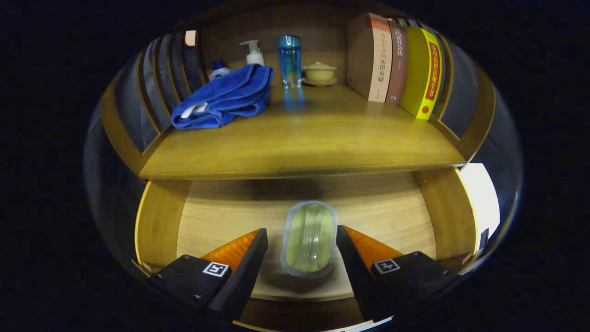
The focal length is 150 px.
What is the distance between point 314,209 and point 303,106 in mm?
190

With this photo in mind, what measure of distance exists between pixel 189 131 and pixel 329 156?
257mm

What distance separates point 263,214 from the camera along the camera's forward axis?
9.76 inches

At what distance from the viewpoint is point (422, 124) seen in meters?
0.195

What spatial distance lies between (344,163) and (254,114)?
6.56 inches

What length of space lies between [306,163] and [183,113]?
0.748 feet

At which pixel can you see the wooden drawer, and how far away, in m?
(216,216), 0.244 m

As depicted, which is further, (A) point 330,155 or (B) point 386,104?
(B) point 386,104

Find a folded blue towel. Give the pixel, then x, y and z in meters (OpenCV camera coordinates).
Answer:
(223, 97), at (-0.117, -0.134, 0.186)

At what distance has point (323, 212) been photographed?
190mm

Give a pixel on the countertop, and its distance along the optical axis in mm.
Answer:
(304, 138), 173 mm

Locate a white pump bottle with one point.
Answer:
(252, 51)

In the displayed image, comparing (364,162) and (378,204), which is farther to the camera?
(378,204)

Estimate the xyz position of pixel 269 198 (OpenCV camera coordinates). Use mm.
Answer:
(-54, 54, 268)

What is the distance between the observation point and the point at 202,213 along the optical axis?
24.8 centimetres

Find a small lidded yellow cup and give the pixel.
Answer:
(319,73)

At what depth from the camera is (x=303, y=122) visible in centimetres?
19.7

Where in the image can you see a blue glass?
(289, 59)

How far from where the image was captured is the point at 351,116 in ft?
0.682

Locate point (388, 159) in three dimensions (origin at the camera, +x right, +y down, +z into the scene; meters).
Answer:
(0.097, -0.015, 0.143)

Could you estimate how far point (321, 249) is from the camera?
0.508 ft

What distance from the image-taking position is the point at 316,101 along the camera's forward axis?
25.3cm

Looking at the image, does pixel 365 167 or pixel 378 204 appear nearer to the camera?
pixel 365 167
